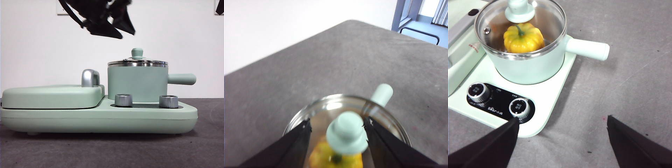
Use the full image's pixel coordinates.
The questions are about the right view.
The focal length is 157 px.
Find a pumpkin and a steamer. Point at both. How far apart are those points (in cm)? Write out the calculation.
Pumpkin: at (523, 37), depth ≈ 31.1 cm
Steamer: at (532, 66), depth ≈ 26.7 cm
Offset in the image plane ≈ 6.6 cm
Depth offset = 31.1 - 26.7 = 4.4 cm
Distance = √(offset in the image plane² + depth offset²) = √(6.6² + 4.4²) = 7.9 cm
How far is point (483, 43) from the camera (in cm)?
25.0
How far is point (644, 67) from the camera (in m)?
0.415
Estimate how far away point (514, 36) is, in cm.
31.2
